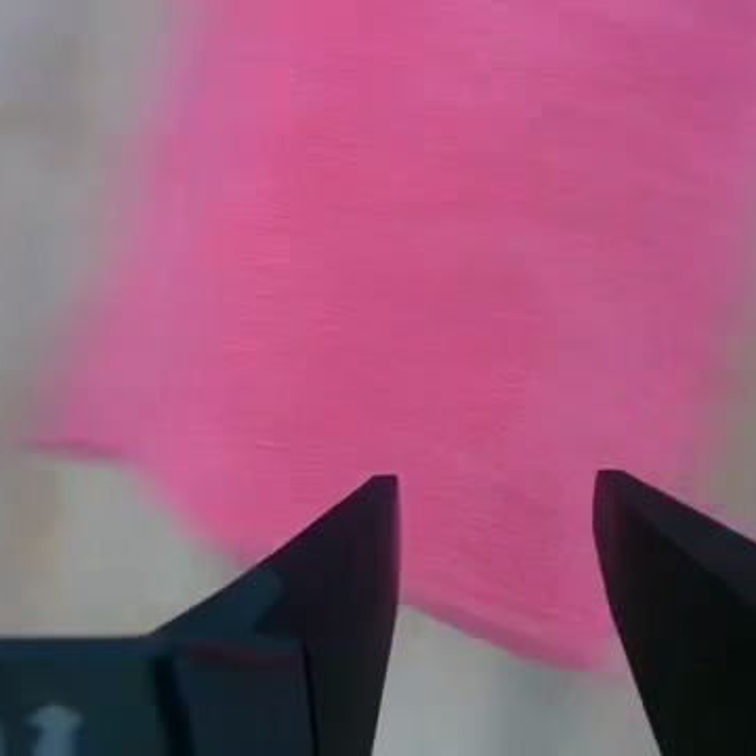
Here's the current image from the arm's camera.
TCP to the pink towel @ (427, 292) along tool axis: 74mm
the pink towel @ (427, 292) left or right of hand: left
